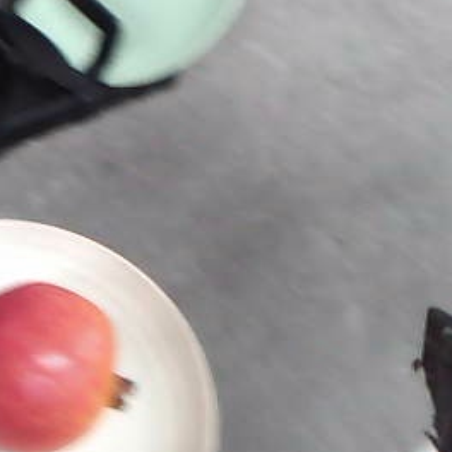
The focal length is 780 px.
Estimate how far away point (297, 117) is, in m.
0.641
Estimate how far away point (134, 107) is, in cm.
59.8
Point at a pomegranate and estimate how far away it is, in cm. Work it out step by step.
Location: (33, 379)
Endpoints: (9, 289), (61, 445)
Span in the image = sqrt((61 - 9)^2 + (445 - 289)^2) = 164 px
Real span: about 7.5 cm
Depth = focal length * real span / span in the image = 780 * 7.5 / 164 = 35.7 cm
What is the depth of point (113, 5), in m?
0.596
